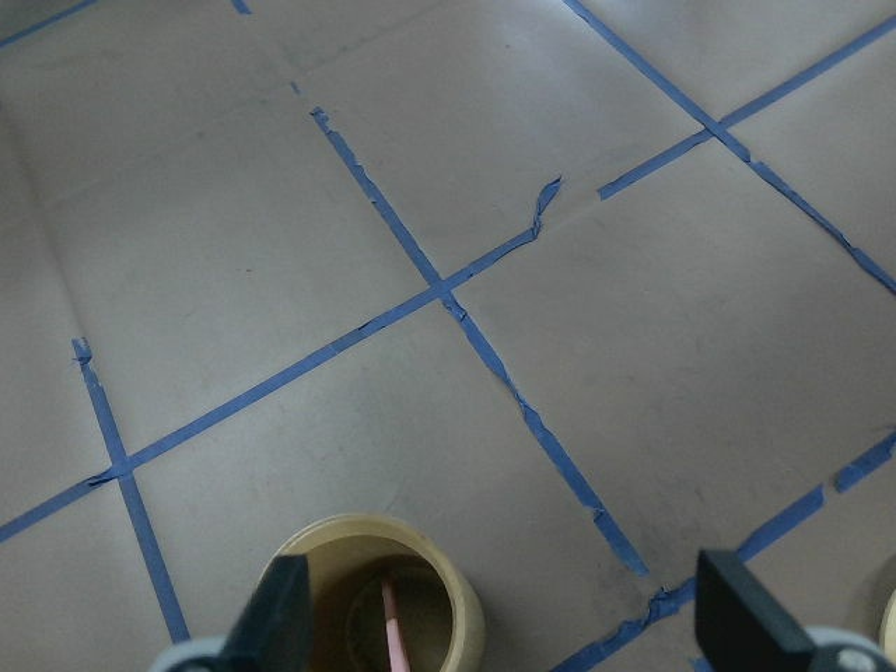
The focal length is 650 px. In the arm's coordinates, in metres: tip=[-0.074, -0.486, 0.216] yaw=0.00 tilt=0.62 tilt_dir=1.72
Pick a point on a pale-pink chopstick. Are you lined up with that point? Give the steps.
Pale-pink chopstick: pixel (394, 636)
Going straight down, the gripper lands at: (519, 643)
Gap right in the picture ≈ -0.052 m
Gap up in the picture ≈ -0.002 m
Picture right, in the arm's axes = (cos(yaw), sin(yaw)) = (cos(0.00), sin(0.00)) = (1.000, 0.000)
Picture up, in the arm's axes = (-sin(yaw), cos(yaw)) = (0.000, 1.000)
Move = gap right × picture right + gap up × picture up = -0.052 × (1.000, 0.000) + (-0.002) × (0.000, 1.000) = (-0.052, -0.002) m
Goal = tip + move = (-0.074, -0.486) + (-0.052, -0.002) = (-0.126, -0.488) m
Length of the move = √((-0.052)² + (-0.002)²) = 0.052 m
Lined up (within 0.02 m)? 0.052 ≥ 0.02, so no
